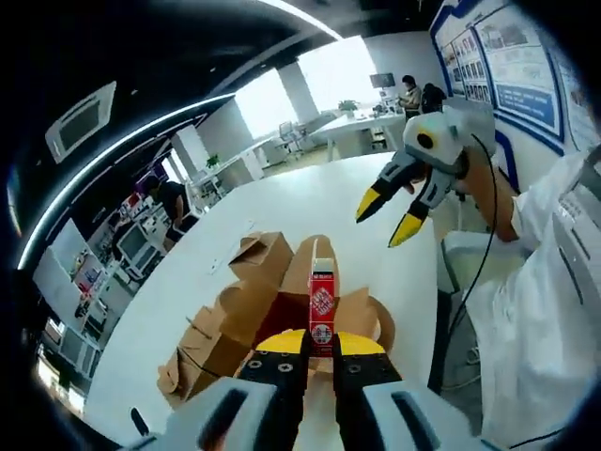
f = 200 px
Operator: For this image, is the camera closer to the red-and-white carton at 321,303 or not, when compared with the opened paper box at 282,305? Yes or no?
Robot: Yes
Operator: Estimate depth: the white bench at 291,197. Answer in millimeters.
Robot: 735 millimeters
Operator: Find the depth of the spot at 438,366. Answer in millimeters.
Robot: 233 millimeters
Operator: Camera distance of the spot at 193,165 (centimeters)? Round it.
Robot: 429 centimeters
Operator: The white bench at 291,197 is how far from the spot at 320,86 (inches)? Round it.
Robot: 153 inches
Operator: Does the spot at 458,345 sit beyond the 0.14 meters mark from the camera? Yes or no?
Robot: Yes
